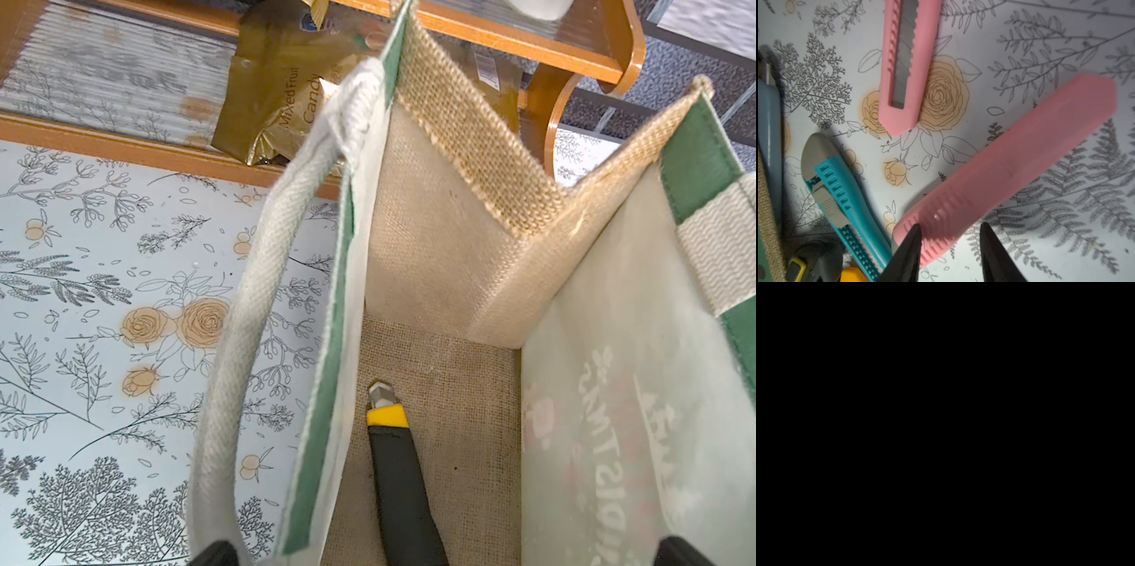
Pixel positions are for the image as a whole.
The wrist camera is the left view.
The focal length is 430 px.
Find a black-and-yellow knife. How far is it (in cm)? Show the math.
Position in the image: (409, 518)
Endpoints: (378, 518), (428, 505)
Apparent size = sqrt((428 - 378)**2 + (518 - 505)**2) = 52 px
Actual size ~ 3.3 cm
Depth = focal length * actual size / apparent size = 430 * 3.3 / 52 = 27.3 cm
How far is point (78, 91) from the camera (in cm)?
36.4
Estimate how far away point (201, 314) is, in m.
0.322
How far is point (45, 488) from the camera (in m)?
0.257
